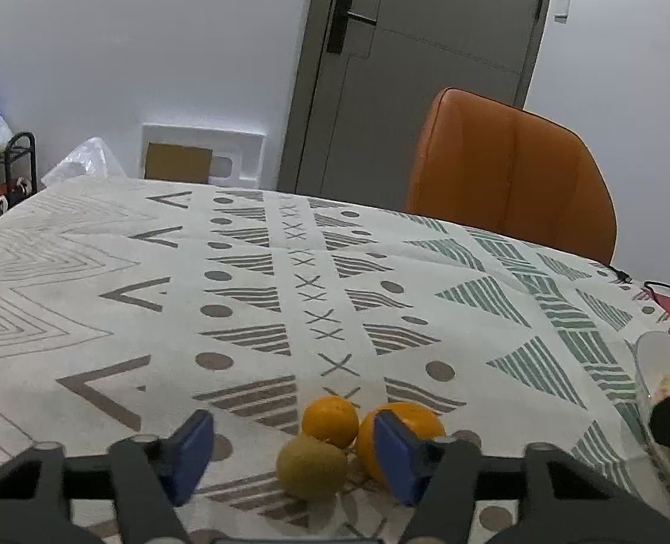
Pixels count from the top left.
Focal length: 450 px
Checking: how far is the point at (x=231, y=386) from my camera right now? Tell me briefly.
I'd say 196 mm.

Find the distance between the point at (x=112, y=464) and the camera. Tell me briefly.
It's about 78 mm away.

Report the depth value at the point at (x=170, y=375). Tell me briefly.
Approximately 193 mm.

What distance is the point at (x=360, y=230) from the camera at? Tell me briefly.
408 mm.

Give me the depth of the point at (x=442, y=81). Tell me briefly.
The camera is 1525 mm from the point at (x=442, y=81).

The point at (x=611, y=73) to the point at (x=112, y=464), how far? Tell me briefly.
It's about 1521 mm.

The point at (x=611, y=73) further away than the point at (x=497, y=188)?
yes

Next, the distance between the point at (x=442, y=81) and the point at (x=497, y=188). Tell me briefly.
~969 mm

